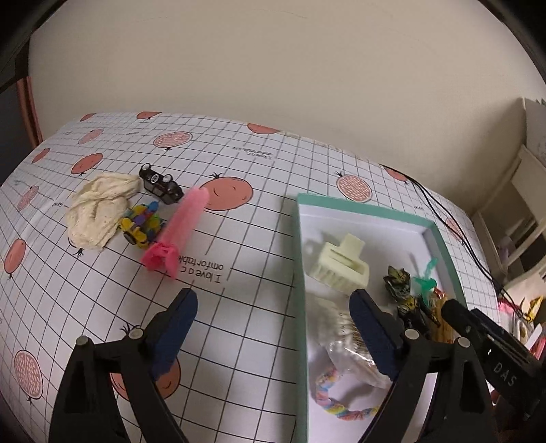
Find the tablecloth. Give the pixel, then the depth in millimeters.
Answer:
(239, 307), 174 millimeters

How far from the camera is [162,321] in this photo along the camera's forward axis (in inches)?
2.76

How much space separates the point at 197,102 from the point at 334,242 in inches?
16.84

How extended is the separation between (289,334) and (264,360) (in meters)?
0.031

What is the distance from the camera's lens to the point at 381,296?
0.198m

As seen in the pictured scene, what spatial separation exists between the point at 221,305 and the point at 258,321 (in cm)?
3.5

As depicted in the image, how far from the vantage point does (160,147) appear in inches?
11.86

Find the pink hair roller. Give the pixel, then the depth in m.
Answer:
(177, 232), 0.184 m

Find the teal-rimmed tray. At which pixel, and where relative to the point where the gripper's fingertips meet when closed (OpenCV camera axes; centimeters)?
(298, 239), offset (2.5, -3.1, 6.8)

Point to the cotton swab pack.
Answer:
[345, 341]

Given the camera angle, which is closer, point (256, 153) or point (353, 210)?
point (353, 210)

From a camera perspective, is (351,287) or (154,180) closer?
(351,287)

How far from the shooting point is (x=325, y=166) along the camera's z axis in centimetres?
33.5

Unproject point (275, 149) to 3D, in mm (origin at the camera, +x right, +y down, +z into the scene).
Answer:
(5, -146, 339)

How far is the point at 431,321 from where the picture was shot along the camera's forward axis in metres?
0.155

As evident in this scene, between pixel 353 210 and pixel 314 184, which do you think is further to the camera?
pixel 314 184

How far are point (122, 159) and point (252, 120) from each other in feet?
0.913

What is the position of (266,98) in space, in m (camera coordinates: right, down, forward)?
(-0.011, -0.283, 0.371)

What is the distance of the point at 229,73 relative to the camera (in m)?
0.340

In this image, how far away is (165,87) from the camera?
36.7 cm

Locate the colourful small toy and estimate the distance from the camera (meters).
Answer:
(142, 227), 0.172 meters

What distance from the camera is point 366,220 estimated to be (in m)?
0.255

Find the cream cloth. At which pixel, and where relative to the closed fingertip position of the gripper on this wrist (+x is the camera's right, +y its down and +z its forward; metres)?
(99, 211), offset (-0.184, -0.059, 0.036)
